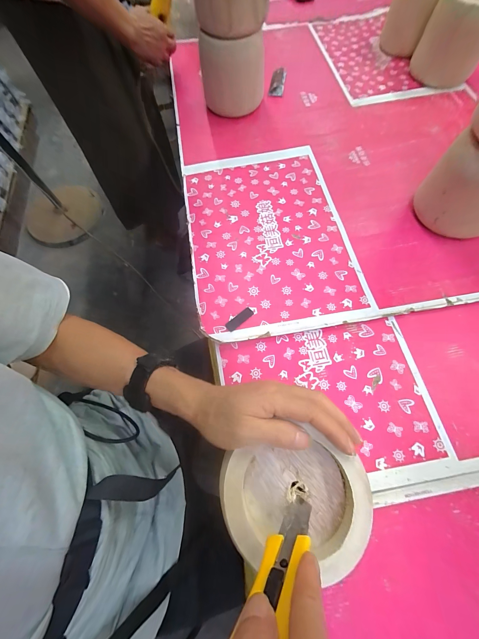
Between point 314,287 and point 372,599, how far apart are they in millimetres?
387

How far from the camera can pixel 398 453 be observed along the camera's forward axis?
31.9cm

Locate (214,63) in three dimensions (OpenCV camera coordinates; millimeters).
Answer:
(-52, -543, 520)

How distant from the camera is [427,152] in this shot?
20.81 inches

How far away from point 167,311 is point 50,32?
0.897 meters

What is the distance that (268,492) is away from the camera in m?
0.218

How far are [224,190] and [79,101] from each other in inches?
20.01

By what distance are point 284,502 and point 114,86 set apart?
888 mm

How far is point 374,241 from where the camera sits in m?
0.443

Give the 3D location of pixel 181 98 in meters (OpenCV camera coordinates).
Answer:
(-0.146, -0.556, 0.619)

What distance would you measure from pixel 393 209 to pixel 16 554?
0.661m

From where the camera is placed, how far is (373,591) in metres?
0.274

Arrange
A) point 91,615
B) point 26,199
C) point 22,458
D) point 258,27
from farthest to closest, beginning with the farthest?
point 26,199 > point 258,27 > point 91,615 > point 22,458

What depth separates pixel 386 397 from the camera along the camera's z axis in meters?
0.344

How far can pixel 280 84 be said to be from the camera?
2.002ft

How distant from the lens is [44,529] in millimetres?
202

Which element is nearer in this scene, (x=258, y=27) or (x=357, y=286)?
(x=357, y=286)

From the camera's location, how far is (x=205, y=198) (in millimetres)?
496

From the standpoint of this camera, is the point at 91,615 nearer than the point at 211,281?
Yes

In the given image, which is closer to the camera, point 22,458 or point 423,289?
point 22,458

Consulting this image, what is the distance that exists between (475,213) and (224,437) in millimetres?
486

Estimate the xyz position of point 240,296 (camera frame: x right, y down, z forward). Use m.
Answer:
(0.002, -0.039, 0.409)

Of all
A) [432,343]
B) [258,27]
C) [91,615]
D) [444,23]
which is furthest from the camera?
[444,23]
